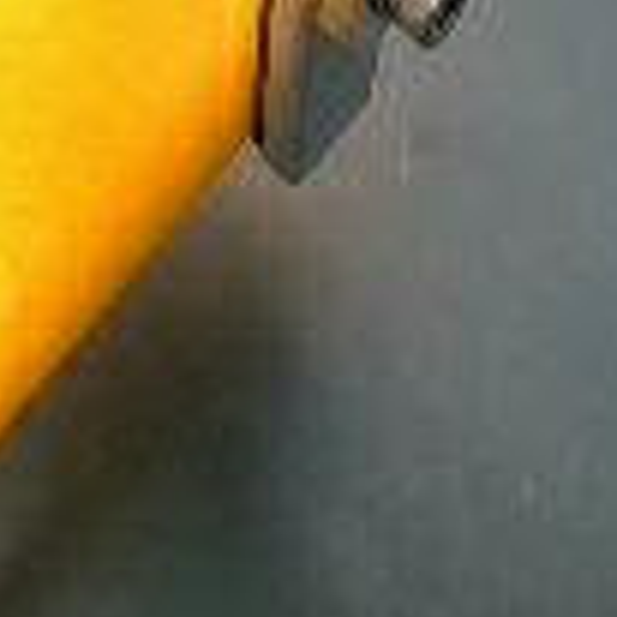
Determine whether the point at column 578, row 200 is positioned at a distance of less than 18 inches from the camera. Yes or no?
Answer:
yes
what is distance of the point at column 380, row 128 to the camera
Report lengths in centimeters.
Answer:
about 19.4 centimeters
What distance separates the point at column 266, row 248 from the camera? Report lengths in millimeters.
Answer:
about 180 millimeters
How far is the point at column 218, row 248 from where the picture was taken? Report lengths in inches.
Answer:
about 7.0 inches
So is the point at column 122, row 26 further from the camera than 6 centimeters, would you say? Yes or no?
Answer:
yes
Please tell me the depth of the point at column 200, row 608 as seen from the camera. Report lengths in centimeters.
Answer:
about 15.2 centimeters
